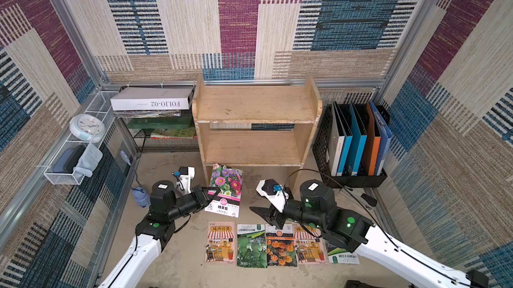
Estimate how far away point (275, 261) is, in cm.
85.4
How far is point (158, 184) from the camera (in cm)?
60.9
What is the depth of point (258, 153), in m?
0.92
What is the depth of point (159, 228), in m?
0.57
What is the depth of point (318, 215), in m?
0.52
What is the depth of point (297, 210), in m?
0.56
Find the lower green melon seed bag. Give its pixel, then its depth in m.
(252, 253), 0.874 m
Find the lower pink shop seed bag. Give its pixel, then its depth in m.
(220, 246), 0.892 m
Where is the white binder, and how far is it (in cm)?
(336, 145), 87.3 cm
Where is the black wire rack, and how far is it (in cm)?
(173, 130), 103.9 cm
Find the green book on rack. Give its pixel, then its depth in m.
(162, 126), 0.953 m
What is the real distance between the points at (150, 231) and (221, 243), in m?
0.39
